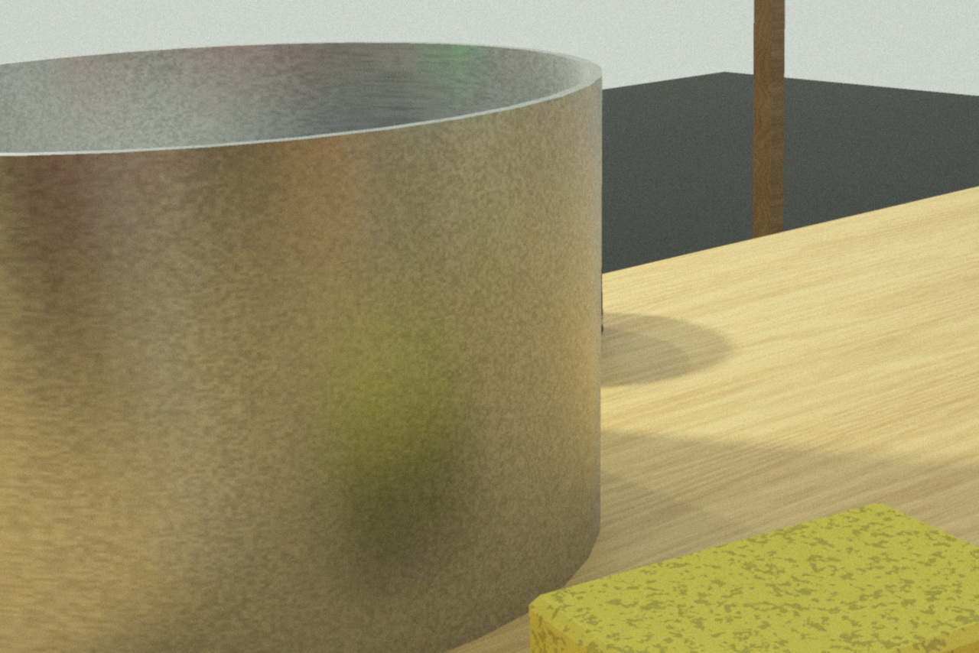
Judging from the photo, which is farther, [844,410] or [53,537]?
[844,410]

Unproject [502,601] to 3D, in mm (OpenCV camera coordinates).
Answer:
(3, 61, 361)

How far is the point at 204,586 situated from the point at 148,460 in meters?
0.029

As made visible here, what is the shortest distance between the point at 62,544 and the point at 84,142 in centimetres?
19.0

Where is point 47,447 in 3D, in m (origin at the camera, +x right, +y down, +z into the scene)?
(-0.086, 0.024, 0.318)

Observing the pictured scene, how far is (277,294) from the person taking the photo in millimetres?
313

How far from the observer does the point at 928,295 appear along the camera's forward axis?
62.0 centimetres

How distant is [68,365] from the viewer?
0.312 m

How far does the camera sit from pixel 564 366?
367 millimetres

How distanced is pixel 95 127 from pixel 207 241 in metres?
0.193

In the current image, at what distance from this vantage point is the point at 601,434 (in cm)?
48.2

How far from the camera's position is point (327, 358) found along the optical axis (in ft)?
1.048

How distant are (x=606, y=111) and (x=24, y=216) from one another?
538.4 centimetres

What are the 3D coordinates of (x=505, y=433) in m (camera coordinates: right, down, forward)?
(0.003, 0.023, 0.351)

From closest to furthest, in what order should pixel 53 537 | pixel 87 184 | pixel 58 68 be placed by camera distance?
pixel 87 184, pixel 53 537, pixel 58 68

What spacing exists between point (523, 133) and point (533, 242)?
0.024 metres

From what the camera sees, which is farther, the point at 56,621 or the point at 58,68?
the point at 58,68

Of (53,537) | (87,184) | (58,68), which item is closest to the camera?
(87,184)

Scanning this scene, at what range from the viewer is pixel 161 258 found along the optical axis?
306 mm

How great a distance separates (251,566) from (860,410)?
0.234 meters

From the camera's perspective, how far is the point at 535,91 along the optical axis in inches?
17.39

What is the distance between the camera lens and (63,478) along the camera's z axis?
319 millimetres
